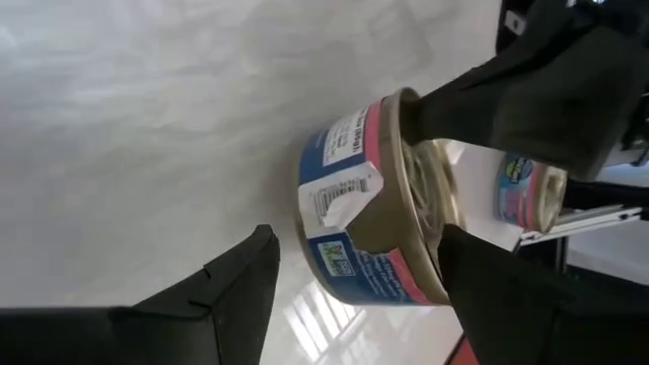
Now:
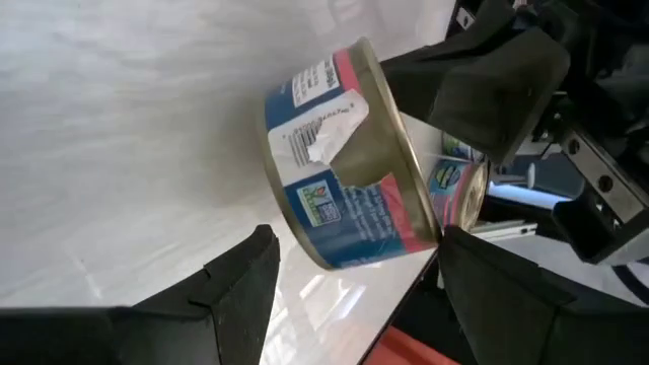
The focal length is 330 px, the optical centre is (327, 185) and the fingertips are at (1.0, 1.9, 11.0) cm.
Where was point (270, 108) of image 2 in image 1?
[304, 161]
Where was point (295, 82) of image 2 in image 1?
[329, 136]
